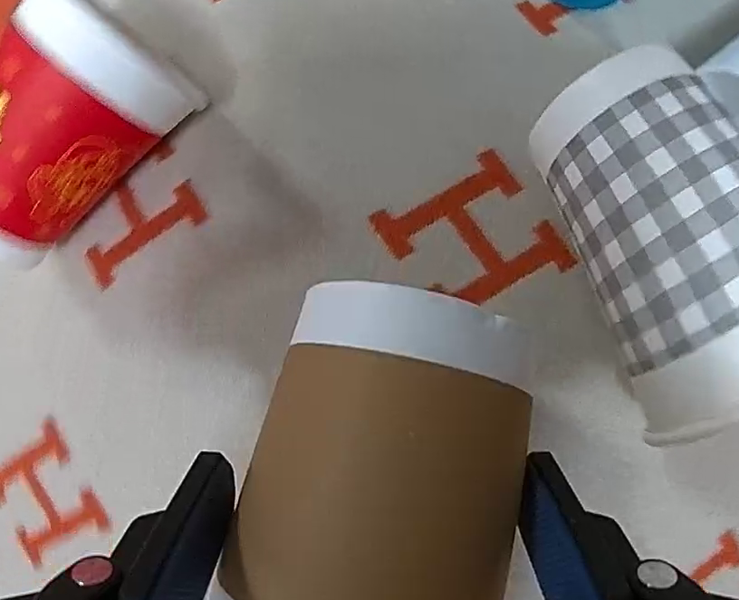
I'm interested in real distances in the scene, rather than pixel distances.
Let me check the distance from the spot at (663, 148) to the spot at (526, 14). Best guess: 94 mm.
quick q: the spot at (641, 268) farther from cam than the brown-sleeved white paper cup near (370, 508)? Yes.
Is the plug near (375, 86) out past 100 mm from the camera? No plug in view, so I can't say.
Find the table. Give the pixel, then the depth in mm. (280, 10), 180 mm
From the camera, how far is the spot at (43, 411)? 170 mm or so.
